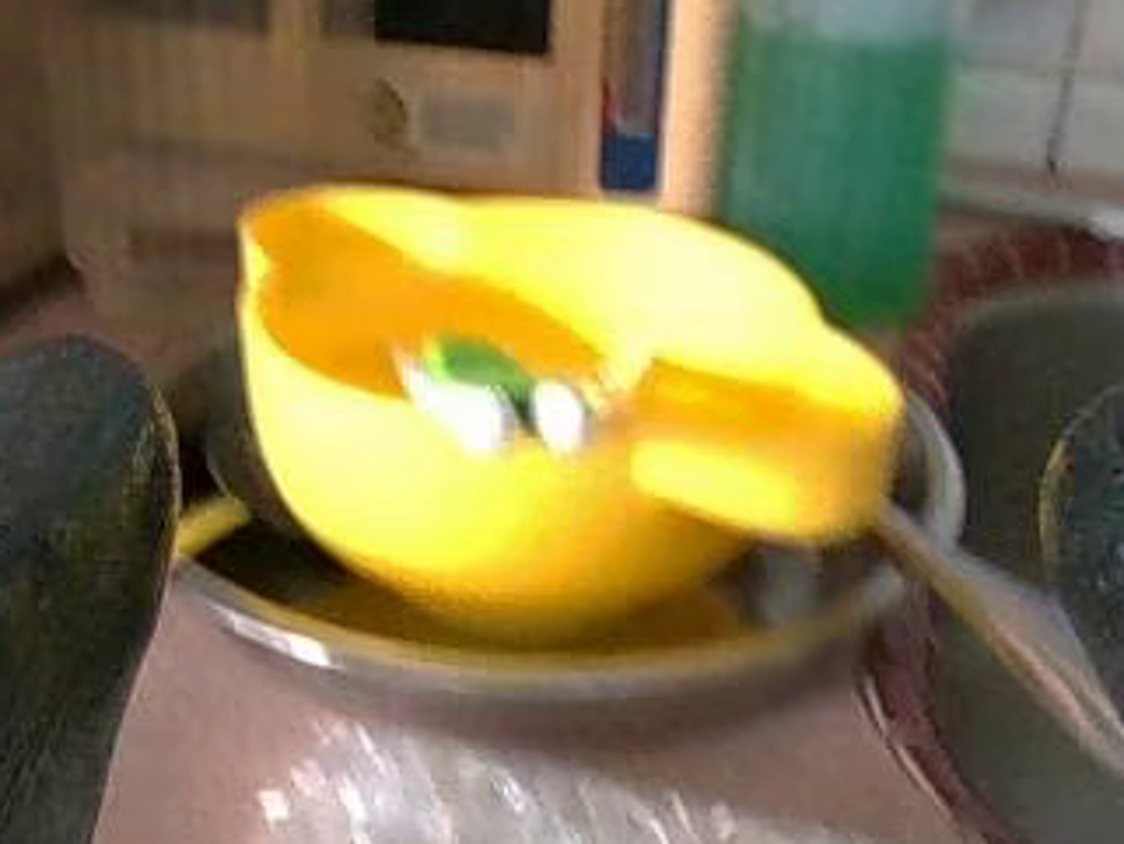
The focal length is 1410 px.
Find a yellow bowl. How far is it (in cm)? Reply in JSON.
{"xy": [751, 436], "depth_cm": 22.3}
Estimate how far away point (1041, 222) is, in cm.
48.4
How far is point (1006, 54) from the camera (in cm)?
53.1
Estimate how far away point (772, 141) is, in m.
0.38
